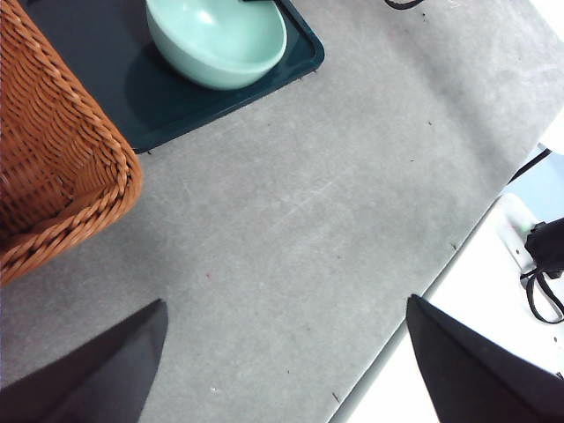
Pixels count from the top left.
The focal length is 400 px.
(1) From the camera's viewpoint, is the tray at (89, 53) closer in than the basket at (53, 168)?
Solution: No
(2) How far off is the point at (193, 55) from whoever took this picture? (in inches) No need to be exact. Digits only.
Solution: 12
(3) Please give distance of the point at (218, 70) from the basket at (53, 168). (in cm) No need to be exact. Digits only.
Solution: 14
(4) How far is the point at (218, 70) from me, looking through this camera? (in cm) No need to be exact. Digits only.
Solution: 31
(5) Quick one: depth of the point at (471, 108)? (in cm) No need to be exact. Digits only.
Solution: 56
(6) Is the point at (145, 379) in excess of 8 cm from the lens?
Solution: Yes
